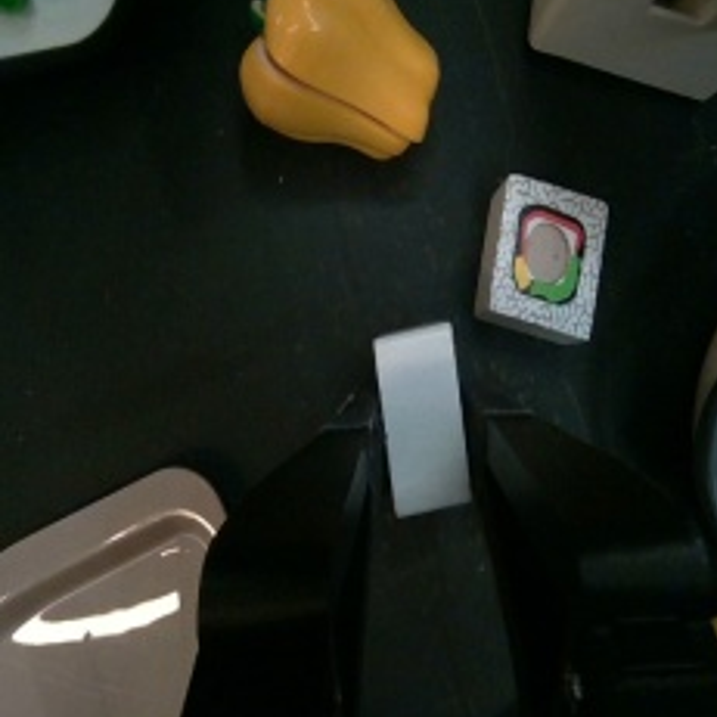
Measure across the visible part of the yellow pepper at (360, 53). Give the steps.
Actual size: about 5.8 cm
Edge pixels: (265, 29), (439, 73)
Apparent size = sqrt((439 - 265)^2 + (73 - 29)^2) = 179 px
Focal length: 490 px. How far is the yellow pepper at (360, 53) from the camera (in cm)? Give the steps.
Distance from the camera = focal length * actual size / apparent size = 490 * 5.8 / 179 = 15.9 cm
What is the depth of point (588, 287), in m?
0.17
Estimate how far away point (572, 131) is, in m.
0.19
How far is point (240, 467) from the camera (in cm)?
17.4
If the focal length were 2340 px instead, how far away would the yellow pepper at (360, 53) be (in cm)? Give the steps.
Distance from the camera = focal length * actual size / apparent size = 2340 * 5.8 / 179 = 75.8 cm
